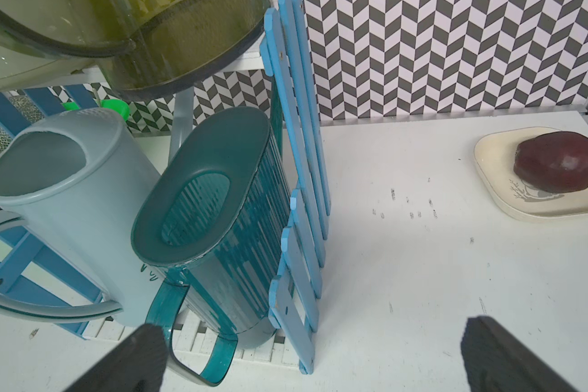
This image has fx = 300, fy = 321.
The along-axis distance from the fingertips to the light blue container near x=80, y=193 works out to 124 mm.
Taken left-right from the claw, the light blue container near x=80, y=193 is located 151 mm left.
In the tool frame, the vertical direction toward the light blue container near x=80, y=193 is down.
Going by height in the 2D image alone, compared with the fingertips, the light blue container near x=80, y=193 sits higher.
